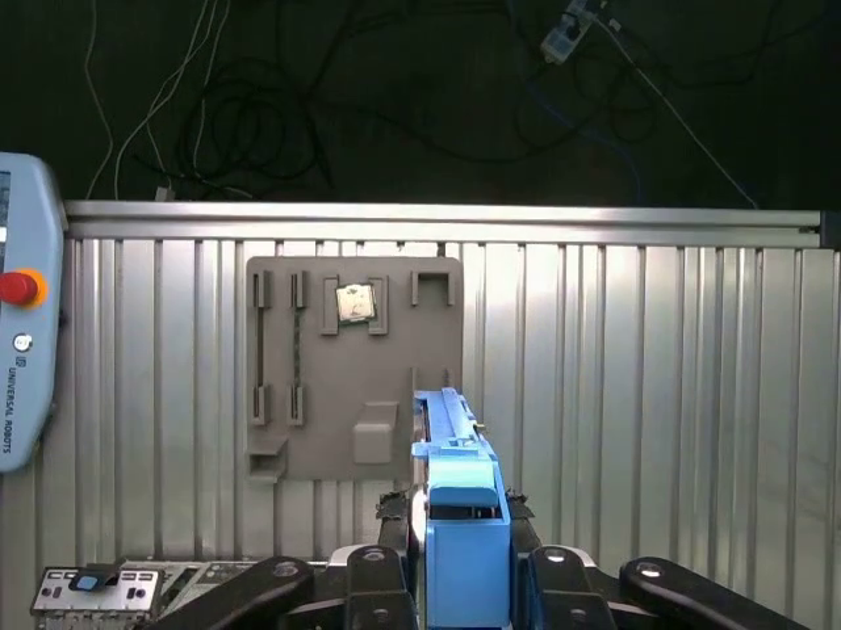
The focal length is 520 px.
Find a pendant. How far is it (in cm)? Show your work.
Position in the image: (26, 315)
Edges: (32, 156), (32, 453)
Size in the image = 453 - 156 = 297 px
Actual size ≈ 27.5 cm
Distance from the camera = focal length · actual size / size in the image = 520 · 27.5 / 297 = 48.1 cm
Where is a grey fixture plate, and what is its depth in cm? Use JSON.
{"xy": [356, 373], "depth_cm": 50.5}
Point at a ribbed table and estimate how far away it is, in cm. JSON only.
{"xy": [631, 393], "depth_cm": 51.5}
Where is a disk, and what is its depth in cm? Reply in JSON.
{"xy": [467, 550], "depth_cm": 12.5}
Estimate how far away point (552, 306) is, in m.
0.513
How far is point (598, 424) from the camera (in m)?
0.515
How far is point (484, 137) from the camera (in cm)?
131.3
